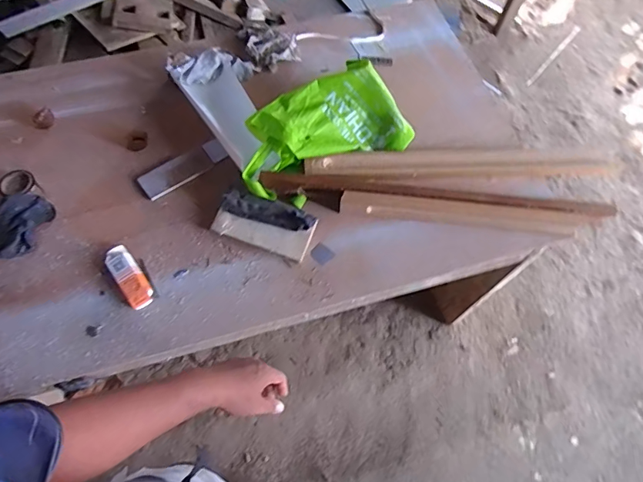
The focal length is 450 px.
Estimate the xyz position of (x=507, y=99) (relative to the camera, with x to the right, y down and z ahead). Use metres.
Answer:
(0.839, -0.637, 2.036)

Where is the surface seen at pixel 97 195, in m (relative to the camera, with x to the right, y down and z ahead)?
(-0.498, -0.100, 0.985)

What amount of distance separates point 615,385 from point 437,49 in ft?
4.029

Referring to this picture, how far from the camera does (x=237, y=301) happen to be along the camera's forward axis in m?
0.913

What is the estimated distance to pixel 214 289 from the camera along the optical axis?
915mm

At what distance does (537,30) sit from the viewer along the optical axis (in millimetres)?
2163

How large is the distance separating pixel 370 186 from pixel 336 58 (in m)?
0.427

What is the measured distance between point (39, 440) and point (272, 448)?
1.094 metres

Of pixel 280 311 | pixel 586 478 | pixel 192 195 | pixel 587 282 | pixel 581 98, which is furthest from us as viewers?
pixel 581 98

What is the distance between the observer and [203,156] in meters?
1.053

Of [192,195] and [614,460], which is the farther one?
[614,460]

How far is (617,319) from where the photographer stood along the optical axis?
1617 mm

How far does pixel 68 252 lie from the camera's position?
0.926 meters

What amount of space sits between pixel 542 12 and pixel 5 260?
2441mm

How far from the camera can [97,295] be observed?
888 millimetres

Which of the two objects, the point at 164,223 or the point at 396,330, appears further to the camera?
the point at 396,330

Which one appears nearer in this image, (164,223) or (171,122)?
(164,223)

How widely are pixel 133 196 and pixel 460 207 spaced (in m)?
0.727

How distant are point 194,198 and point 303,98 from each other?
0.340m

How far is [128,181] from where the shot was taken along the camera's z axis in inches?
39.74

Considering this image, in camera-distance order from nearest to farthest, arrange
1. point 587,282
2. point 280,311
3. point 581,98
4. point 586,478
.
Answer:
point 280,311
point 586,478
point 587,282
point 581,98

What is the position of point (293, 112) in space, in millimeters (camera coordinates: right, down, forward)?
(-66, -294, 1024)

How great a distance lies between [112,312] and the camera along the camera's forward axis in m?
0.875
